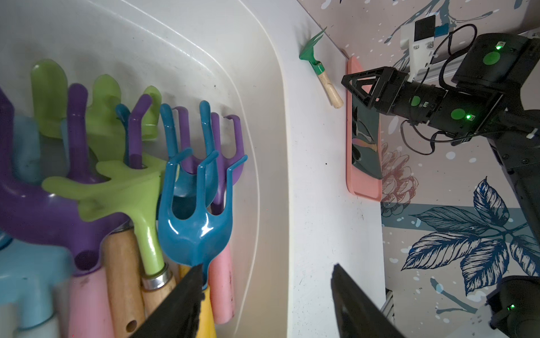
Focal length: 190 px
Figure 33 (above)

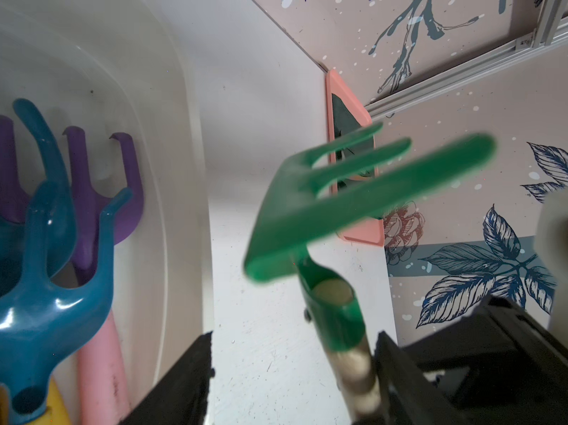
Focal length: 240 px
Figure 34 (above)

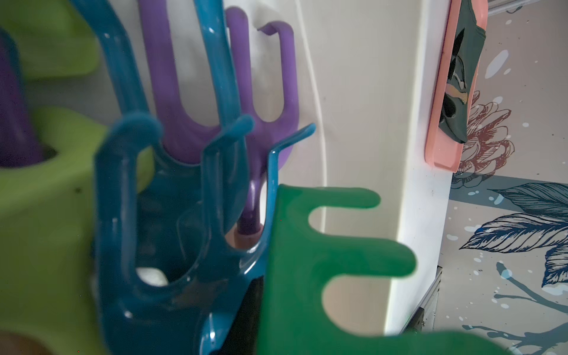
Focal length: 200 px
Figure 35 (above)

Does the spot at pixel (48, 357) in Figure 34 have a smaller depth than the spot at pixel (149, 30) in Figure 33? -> yes
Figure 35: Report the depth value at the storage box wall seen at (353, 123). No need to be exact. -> roughly 100 millimetres
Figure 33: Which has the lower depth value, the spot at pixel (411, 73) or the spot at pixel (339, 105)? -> the spot at pixel (411, 73)
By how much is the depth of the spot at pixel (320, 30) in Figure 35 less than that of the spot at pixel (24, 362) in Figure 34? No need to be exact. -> 22 millimetres
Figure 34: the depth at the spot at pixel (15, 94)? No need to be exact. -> roughly 159 millimetres
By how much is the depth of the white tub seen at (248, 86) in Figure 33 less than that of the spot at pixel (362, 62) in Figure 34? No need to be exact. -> 387 millimetres
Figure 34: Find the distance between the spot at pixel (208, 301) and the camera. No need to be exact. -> roughly 156 millimetres
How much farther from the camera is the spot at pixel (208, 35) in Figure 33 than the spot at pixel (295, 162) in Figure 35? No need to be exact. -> 66 millimetres
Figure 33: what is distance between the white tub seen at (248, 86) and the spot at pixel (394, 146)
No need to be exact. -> roughly 724 millimetres
